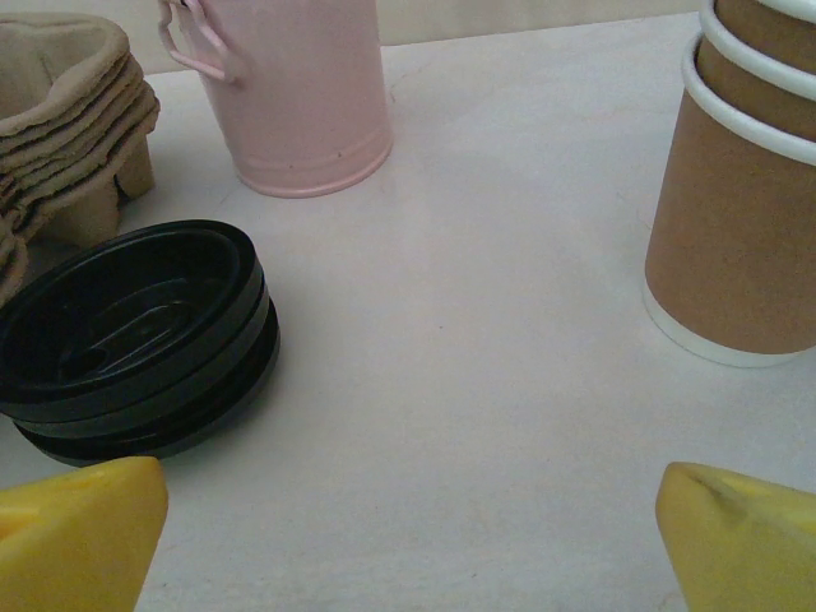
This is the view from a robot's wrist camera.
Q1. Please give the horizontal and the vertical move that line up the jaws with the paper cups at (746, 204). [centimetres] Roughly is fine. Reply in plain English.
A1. Aiming the tool tip at the paper cups at (746, 204) without moving forward requires 9 cm to the right and 4 cm up.

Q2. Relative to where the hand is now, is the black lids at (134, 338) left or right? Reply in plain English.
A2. To line up with the black lids at (134, 338), the gripper must shift left.

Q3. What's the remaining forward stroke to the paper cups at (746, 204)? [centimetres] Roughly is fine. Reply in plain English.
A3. The along-axis distance from the fingertips to the paper cups at (746, 204) works out to 6 cm.

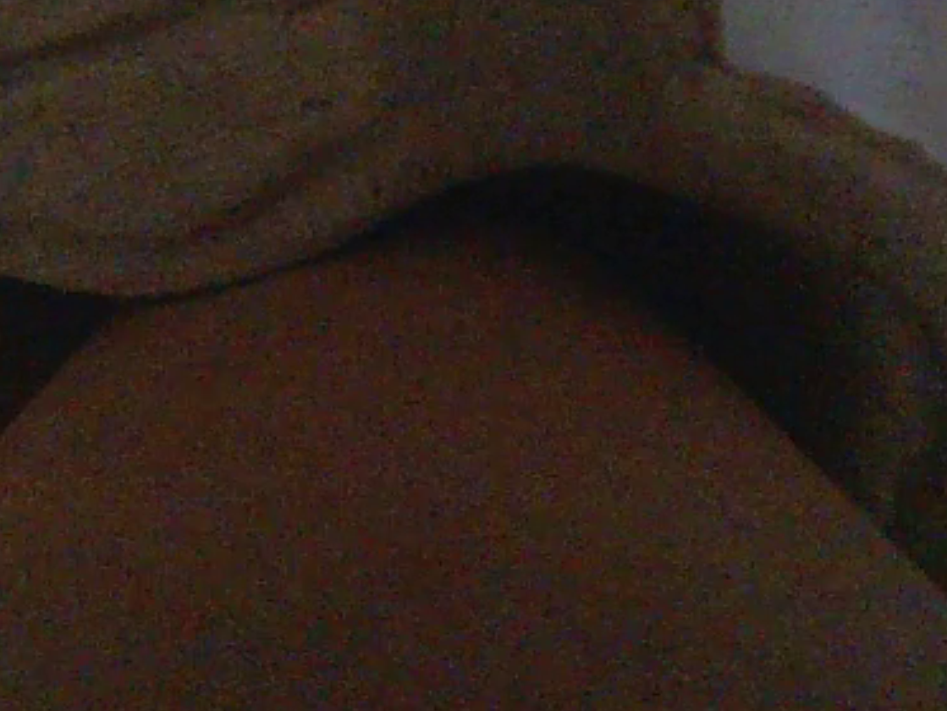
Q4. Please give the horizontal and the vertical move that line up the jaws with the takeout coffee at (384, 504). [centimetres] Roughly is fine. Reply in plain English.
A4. Aiming the tool tip at the takeout coffee at (384, 504) without moving forward requires 0 cm to the right and 3 cm up.

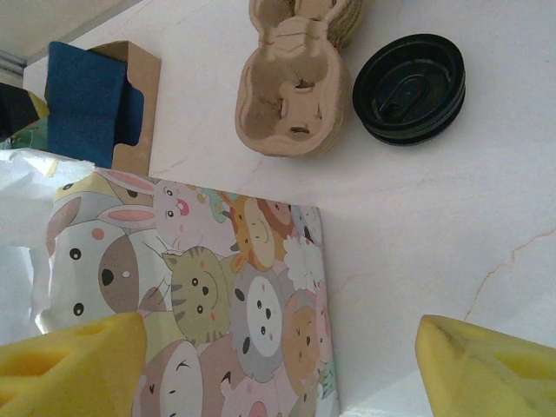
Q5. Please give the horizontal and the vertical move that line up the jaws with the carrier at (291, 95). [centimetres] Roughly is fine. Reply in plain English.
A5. Aiming the tool tip at the carrier at (291, 95) without moving forward requires 1 cm to the right and 2 cm up.

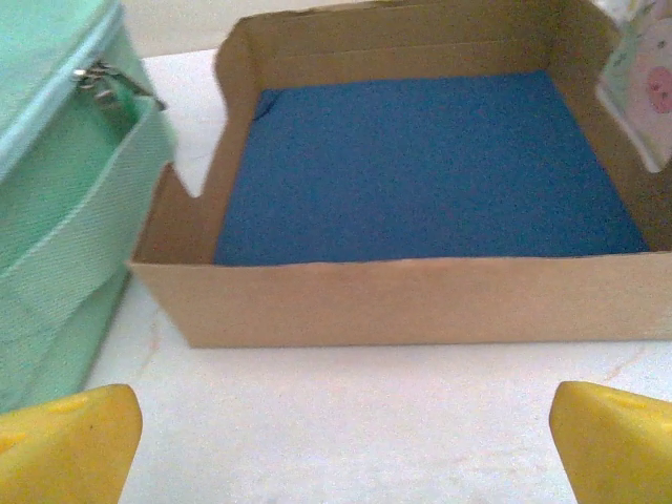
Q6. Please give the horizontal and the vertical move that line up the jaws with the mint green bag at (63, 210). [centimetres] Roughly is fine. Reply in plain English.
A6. Aiming the tool tip at the mint green bag at (63, 210) without moving forward requires 11 cm to the left and 2 cm up.

